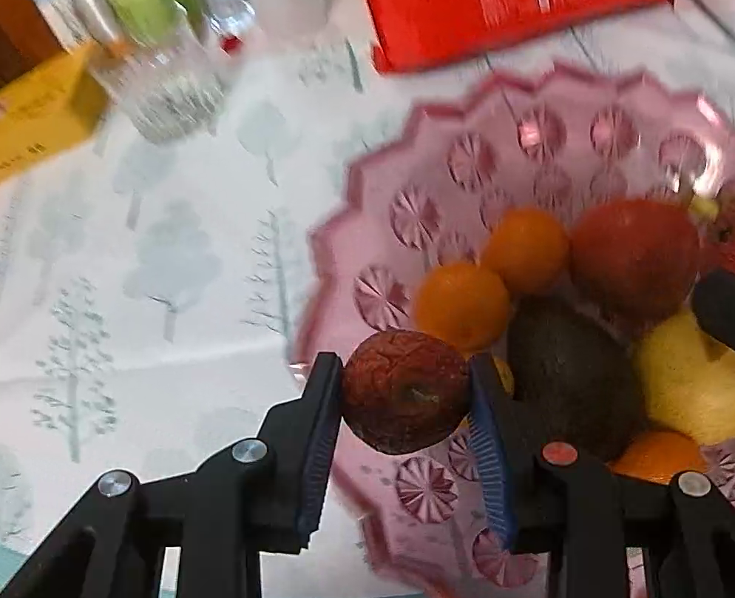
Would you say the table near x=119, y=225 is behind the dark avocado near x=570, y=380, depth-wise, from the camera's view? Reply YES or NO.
YES
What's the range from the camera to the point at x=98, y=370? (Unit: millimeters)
261mm
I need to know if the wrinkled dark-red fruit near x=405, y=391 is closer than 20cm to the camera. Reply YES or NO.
YES
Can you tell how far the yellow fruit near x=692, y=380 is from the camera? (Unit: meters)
0.148m
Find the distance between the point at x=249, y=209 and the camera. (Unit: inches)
11.2in
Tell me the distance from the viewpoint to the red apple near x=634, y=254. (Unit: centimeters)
17.0cm
